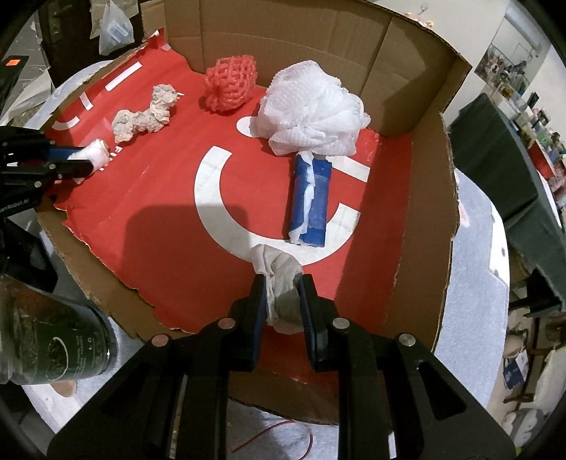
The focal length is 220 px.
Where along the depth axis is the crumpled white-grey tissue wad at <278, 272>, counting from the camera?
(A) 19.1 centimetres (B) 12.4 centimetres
(B)
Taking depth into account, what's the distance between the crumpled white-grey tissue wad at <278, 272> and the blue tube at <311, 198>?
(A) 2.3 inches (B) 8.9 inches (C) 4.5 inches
(A)
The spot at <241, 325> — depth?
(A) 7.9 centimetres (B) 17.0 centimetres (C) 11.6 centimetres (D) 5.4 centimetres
(A)
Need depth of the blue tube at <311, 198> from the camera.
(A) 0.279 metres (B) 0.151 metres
(B)
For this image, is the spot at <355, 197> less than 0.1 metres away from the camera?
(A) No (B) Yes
(A)
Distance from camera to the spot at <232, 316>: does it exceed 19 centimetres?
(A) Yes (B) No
(B)
